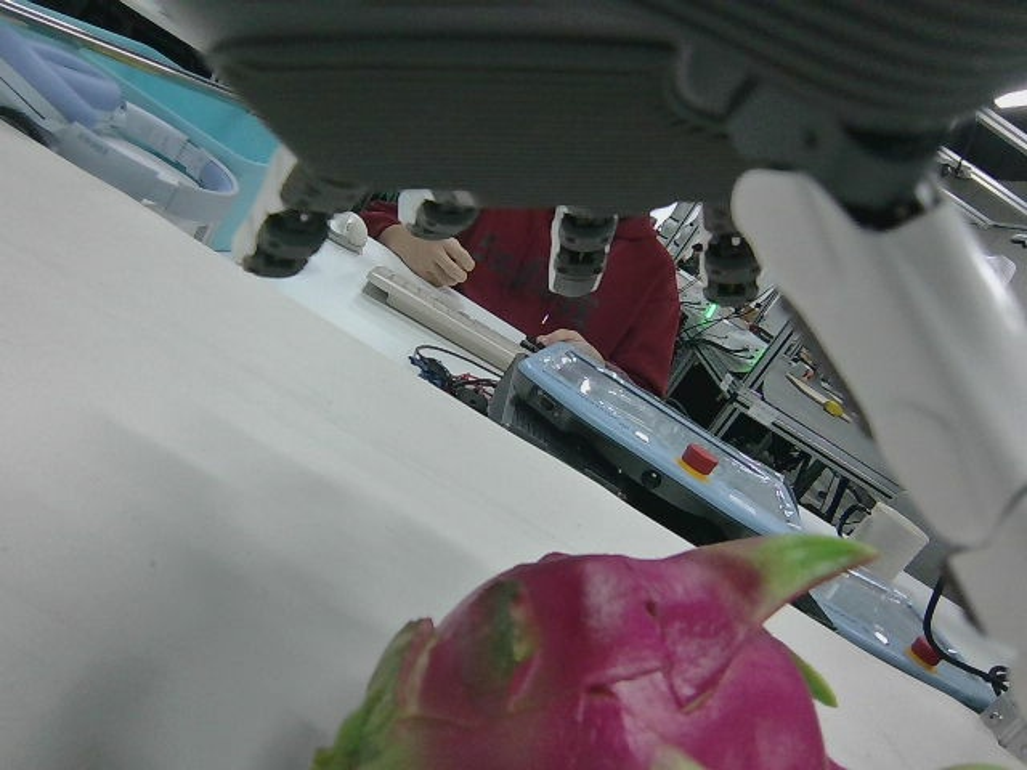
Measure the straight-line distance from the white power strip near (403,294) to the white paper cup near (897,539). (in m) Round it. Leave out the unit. 0.76
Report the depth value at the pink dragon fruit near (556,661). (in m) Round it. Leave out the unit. 0.16
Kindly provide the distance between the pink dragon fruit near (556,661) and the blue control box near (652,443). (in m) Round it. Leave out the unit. 0.48
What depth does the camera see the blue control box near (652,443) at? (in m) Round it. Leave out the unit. 0.63
